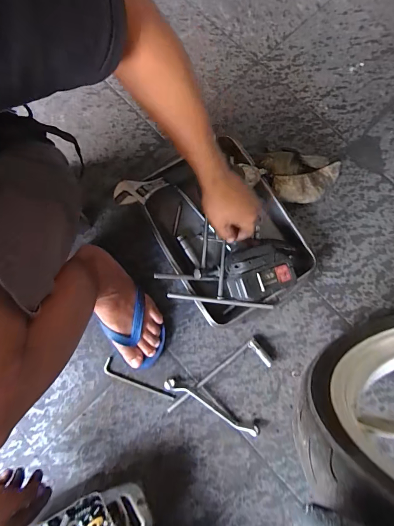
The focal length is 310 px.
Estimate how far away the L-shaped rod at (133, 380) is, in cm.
59.5
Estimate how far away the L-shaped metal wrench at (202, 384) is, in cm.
59.1
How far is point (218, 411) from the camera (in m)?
0.57
